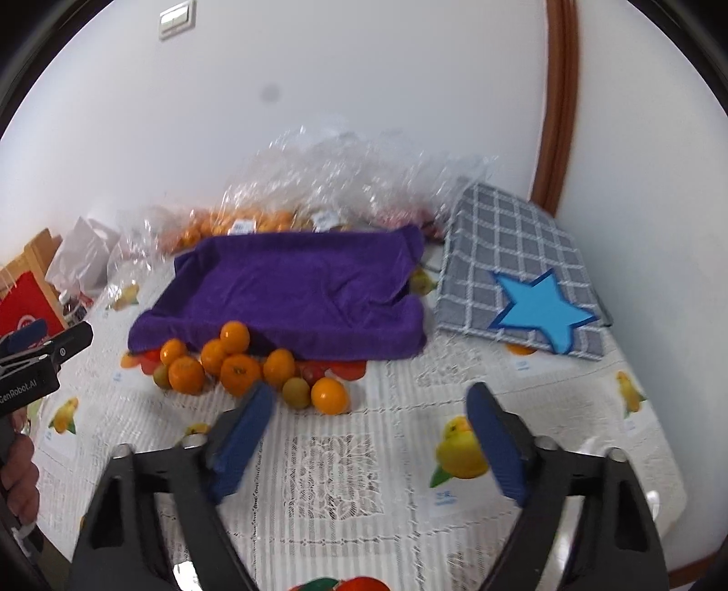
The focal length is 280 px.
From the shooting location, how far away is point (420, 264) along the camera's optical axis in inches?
16.61

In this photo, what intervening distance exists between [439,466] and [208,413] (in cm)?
22.3

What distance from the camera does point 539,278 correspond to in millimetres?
356

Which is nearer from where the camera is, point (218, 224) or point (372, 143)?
point (372, 143)

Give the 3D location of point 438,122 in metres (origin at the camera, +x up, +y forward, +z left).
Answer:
(0.381, 0.466, -0.140)

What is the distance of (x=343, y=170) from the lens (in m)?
0.458

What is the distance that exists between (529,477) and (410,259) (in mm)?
331

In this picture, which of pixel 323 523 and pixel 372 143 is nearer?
pixel 323 523

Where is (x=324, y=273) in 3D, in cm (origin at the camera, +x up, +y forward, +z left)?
(5.0, 38.7, 6.4)

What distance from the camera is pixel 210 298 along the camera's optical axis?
0.355 m

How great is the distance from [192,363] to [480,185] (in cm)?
52.7

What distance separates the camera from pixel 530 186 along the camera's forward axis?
0.559 m

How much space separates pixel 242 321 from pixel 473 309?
0.280 meters

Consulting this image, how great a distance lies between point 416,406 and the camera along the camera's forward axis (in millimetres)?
250

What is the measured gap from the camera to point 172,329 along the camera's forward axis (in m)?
0.276

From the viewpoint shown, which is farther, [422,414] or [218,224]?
[218,224]

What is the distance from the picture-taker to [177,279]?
339 mm

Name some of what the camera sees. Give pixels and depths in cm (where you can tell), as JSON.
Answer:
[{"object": "tablecloth", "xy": [345, 477], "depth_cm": 19.8}, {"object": "light switch", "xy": [178, 17]}, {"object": "purple towel", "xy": [291, 291], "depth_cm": 36.4}]
